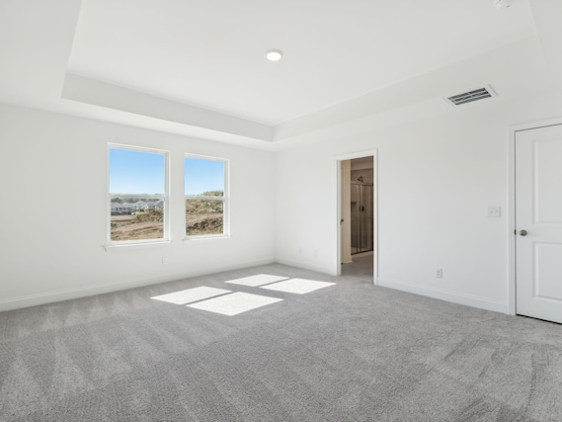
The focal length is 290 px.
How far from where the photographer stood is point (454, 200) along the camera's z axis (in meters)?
3.71

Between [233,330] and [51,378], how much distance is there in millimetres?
1416

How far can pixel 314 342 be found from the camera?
265cm

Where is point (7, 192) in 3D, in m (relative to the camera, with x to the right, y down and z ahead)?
(-3.22, -0.22, 3.47)

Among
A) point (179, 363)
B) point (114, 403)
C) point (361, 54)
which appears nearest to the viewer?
point (114, 403)

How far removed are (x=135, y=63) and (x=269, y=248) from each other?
4122 millimetres

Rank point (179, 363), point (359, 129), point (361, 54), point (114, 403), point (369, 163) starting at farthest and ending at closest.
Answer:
point (369, 163) > point (359, 129) > point (361, 54) > point (179, 363) > point (114, 403)

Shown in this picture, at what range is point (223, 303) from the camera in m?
3.68

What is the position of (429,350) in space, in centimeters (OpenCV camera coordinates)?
(126, 118, 247)

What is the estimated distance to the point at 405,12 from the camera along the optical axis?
2230mm

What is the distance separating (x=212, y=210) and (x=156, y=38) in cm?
326

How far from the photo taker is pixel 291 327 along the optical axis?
117 inches

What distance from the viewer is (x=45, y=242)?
3712 millimetres

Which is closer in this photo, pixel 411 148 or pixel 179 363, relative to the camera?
pixel 179 363

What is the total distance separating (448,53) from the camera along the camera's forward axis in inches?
111

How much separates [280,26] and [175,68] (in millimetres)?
1346

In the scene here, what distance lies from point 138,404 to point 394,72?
373cm

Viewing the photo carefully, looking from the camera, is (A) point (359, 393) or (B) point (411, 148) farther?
(B) point (411, 148)

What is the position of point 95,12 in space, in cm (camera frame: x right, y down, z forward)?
(-141, -151, 224)

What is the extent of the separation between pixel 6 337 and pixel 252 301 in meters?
2.42

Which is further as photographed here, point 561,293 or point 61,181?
point 61,181

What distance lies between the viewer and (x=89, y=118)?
3992mm

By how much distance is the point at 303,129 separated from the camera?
476 centimetres
